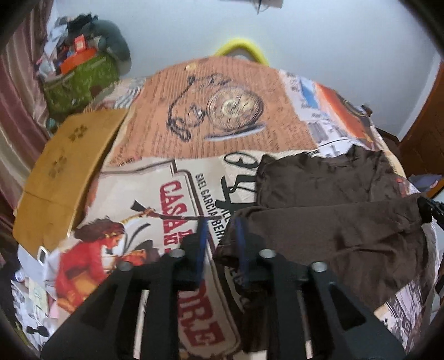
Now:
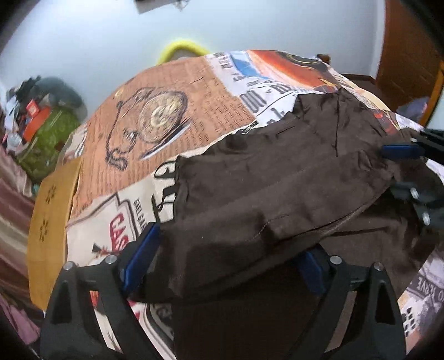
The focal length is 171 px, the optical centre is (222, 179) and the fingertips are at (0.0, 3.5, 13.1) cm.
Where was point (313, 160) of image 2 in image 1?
[355, 196]
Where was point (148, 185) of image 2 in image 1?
[215, 166]
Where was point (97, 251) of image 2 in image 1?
[139, 211]
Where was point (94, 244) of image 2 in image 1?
[136, 202]
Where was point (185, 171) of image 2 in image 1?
[271, 170]
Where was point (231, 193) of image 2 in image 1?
[306, 199]
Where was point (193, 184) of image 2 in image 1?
[277, 183]
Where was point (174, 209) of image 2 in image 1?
[257, 197]
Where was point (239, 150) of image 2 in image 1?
[310, 170]
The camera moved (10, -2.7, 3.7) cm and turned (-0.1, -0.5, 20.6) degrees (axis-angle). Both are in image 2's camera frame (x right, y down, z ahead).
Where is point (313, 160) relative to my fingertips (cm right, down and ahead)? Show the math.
In image 1: (355, 196)
Lens distortion: too large to triangulate
Depth ≈ 15.4 cm
Right of the camera ≈ 9.2 cm
Down from the camera ≈ -1.9 cm
Offset = (right, down, depth) − fingertips = (9.2, -1.9, 15.4) − (0.0, 3.5, 13.1) = (9.2, -5.4, 2.3) cm
Would closing now pinch that exact spot? no
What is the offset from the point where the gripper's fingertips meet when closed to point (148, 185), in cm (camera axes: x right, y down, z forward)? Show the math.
In image 1: (215, 166)
Lens distortion: too large to triangulate
Depth ≈ 24.8 cm
Right of the camera ≈ -11.4 cm
Down from the camera ≈ 1.0 cm
Offset = (right, down, depth) − fingertips = (-11.4, 1.0, 24.8) − (0.0, 3.5, 13.1) = (-11.4, -2.5, 11.7) cm
Would closing now pinch that exact spot? no
